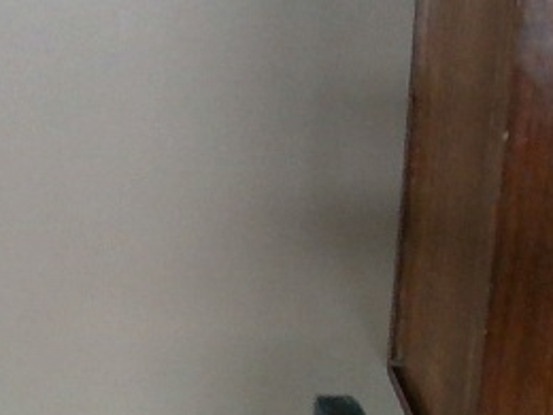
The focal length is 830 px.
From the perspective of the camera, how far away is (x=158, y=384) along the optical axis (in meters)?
0.691

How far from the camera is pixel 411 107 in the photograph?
2.089 ft

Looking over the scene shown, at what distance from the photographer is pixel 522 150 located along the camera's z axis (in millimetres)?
440

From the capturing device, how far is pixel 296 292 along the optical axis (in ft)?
2.221

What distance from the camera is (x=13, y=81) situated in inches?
24.29

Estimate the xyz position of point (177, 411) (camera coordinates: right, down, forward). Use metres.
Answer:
(-0.084, 0.169, 0.698)

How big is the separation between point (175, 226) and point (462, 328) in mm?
245

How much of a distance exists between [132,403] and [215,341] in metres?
0.089

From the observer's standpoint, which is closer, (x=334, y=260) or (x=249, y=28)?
(x=249, y=28)

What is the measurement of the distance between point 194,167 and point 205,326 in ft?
0.434

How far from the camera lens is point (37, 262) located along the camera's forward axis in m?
0.657

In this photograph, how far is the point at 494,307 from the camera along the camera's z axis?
0.461 m

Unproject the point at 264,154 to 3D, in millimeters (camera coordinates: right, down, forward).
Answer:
(-11, -41, 646)

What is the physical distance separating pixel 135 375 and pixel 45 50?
277 millimetres

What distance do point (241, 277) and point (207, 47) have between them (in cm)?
18.4

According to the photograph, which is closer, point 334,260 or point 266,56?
point 266,56

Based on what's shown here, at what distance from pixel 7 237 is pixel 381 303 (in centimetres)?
30.2

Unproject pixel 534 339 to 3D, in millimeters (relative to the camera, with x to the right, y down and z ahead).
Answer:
(131, 67, 467)

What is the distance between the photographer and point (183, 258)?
66.3 centimetres

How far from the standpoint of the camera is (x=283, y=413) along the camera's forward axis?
27.72 inches
